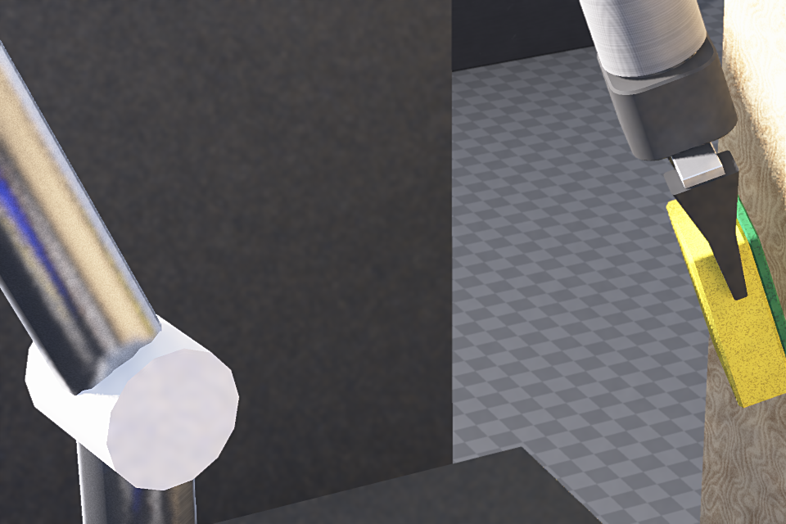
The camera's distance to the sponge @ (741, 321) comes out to 1.30 meters.
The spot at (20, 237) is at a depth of 1.02 meters.
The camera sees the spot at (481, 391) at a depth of 2.99 meters.
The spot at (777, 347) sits 1.31 meters from the camera.
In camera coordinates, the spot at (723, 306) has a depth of 1.30 meters.
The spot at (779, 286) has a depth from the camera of 1.40 meters.
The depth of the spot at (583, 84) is 3.92 meters.
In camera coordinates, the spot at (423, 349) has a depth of 1.52 meters.
